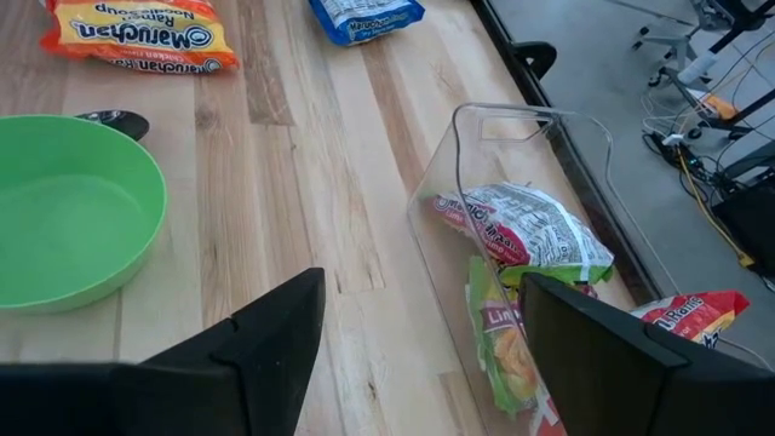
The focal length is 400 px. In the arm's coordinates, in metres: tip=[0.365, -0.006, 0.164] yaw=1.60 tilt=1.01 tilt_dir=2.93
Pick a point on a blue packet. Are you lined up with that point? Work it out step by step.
Blue packet: pixel (356, 19)
Where the gripper would land if lowered vertically: (305, 402)
Gap right in the picture ≈ 0.002 m
Gap up in the picture ≈ 0.372 m
Picture right, in the arm's axes = (cos(yaw), sin(yaw)) = (cos(1.60), sin(1.60)) = (-0.029, 1.000)
Picture up, in the arm's axes = (-sin(yaw), cos(yaw)) = (-1.000, -0.029)
Move = gap right × picture right + gap up × picture up = 0.002 × (-0.029, 1.000) + 0.372 × (-1.000, -0.029) = (-0.372, -0.009) m
New position = tip + move = (0.365, -0.006) + (-0.372, -0.009) = (-0.007, -0.015) m
Distance to move = √((-0.372)² + (-0.009)²) = 0.372 m
Lined up (within 0.02 m)? 0.372 ≥ 0.02, so no
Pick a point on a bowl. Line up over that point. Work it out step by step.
Bowl: pixel (81, 179)
Where the gripper would land if lowered vertically: (305, 402)
Gap right in the picture ≈ -0.167 m
Gap up in the picture ≈ 0.124 m
Picture right, in the arm's axes = (cos(yaw), sin(yaw)) = (cos(1.60), sin(1.60)) = (-0.029, 1.000)
Picture up, in the arm's axes = (-sin(yaw), cos(yaw)) = (-1.000, -0.029)
Move = gap right × picture right + gap up × picture up = -0.167 × (-0.029, 1.000) + 0.124 × (-1.000, -0.029) = (-0.119, -0.171) m
New position = tip + move = (0.365, -0.006) + (-0.119, -0.171) = (0.246, -0.177) m
Distance to move = √((-0.119)² + (-0.171)²) = 0.208 m
Lined up already (within 0.02 m)? 0.208 ≥ 0.02, so no
